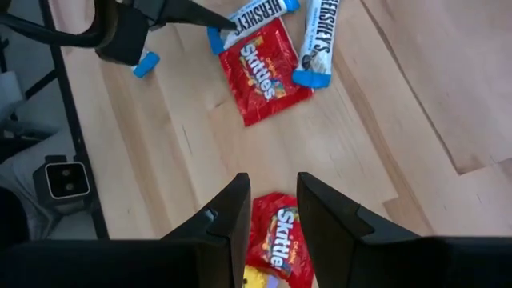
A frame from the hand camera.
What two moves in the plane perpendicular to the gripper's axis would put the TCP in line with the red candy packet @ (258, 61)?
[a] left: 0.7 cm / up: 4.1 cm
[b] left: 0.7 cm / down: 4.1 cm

[a] left: 0.7 cm / up: 4.1 cm

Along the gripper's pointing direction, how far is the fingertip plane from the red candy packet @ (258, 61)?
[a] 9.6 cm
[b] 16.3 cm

[b] 16.3 cm

